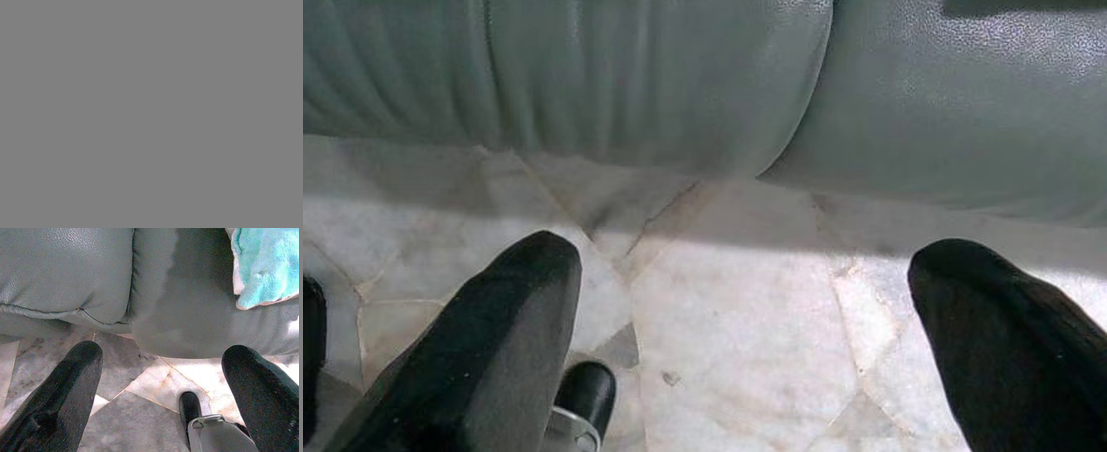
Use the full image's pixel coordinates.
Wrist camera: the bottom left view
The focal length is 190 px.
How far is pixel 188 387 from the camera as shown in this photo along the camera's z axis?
0.644m

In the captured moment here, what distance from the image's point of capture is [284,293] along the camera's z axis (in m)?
0.142

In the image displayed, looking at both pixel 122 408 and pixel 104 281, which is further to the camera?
pixel 122 408

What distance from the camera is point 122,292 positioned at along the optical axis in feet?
0.710

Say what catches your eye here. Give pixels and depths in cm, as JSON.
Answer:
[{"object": "teal pillow", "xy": [261, 265], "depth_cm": 14.5}]

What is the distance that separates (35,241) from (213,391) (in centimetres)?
62.5

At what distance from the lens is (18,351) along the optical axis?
749 mm

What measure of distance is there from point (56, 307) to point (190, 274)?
0.152m

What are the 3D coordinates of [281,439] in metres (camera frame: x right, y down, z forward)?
(0.042, 0.033, 0.061)

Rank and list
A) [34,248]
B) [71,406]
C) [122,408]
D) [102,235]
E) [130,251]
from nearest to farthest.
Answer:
1. [71,406]
2. [34,248]
3. [102,235]
4. [130,251]
5. [122,408]

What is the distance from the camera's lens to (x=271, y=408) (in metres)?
0.065

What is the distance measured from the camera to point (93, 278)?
0.179m

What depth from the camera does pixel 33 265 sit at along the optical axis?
0.155 metres

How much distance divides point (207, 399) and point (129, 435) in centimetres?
30.0

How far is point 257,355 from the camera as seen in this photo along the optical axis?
84 mm

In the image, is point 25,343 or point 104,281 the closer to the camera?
point 104,281

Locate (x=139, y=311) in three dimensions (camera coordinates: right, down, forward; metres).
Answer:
(-0.018, -0.036, 0.247)

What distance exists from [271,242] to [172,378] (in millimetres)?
554
